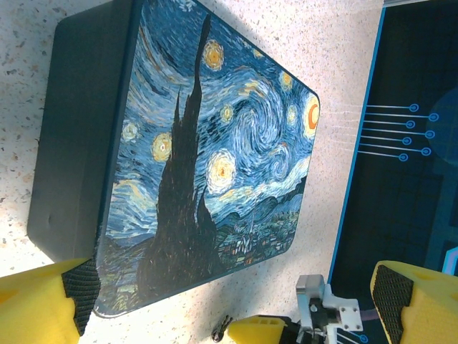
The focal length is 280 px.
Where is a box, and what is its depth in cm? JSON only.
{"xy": [207, 158], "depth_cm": 13.2}
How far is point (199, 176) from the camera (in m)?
0.13
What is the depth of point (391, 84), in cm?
64.1
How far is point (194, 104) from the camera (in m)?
0.12
